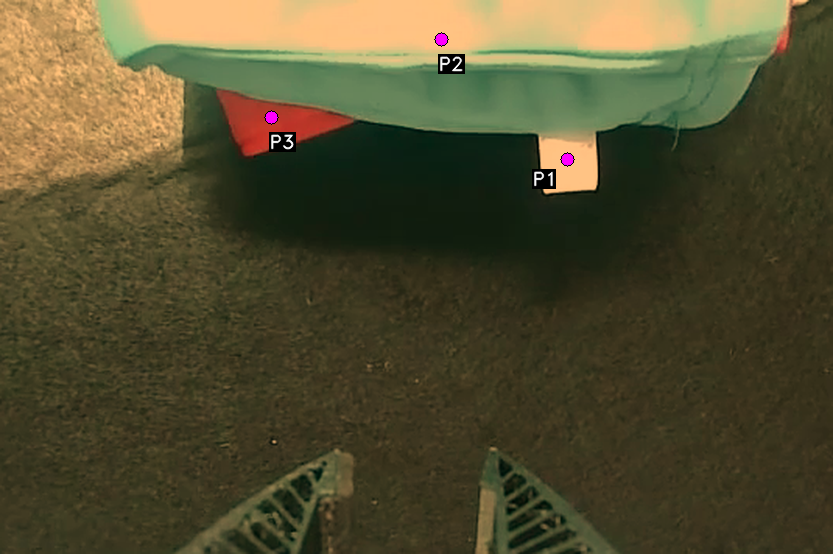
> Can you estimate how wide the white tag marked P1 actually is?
1.5 centimeters
